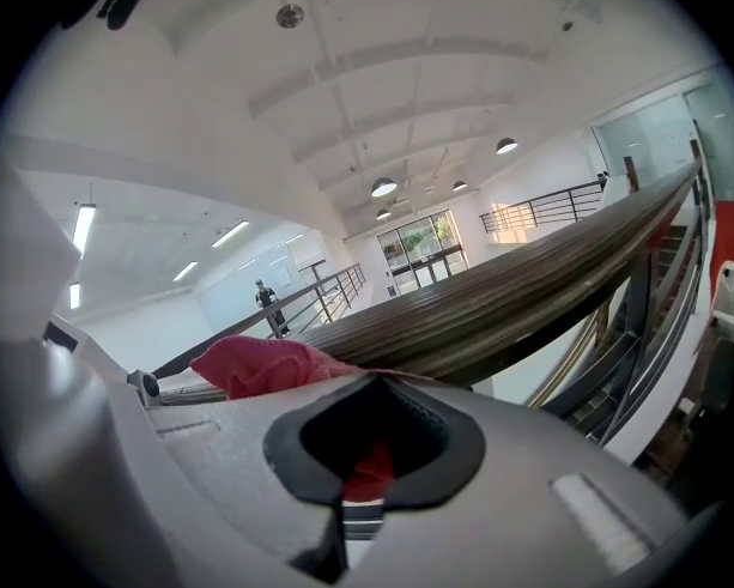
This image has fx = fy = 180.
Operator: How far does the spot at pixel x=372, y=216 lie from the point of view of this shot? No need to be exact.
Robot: 25ft
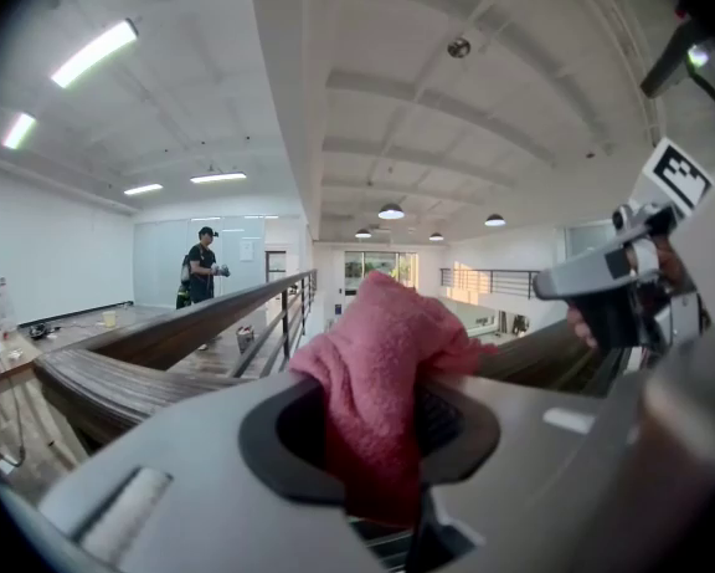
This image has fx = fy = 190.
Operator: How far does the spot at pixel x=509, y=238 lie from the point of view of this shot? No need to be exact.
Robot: 16ft
